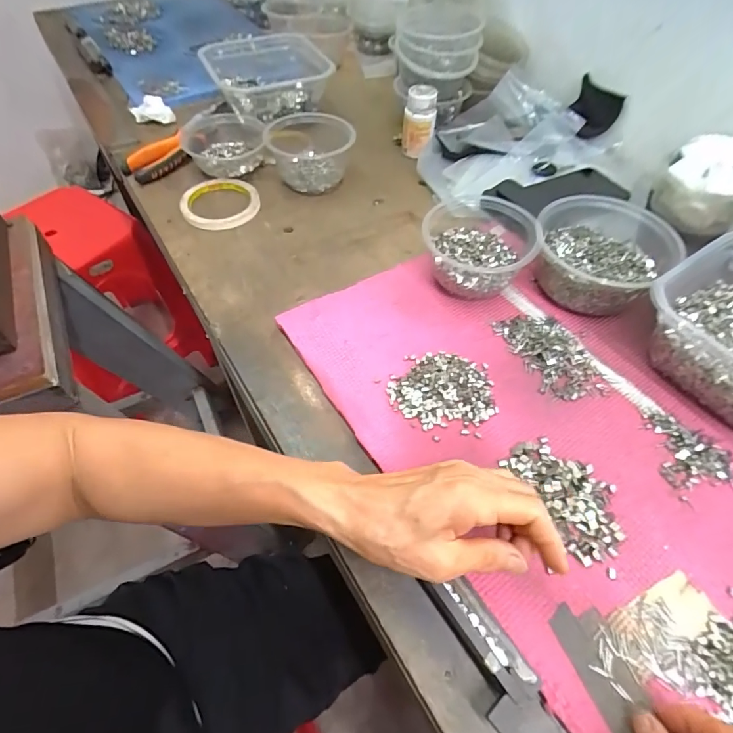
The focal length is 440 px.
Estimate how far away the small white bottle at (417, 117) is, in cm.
62.1
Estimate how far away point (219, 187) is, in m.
0.56
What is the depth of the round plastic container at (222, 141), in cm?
62.3
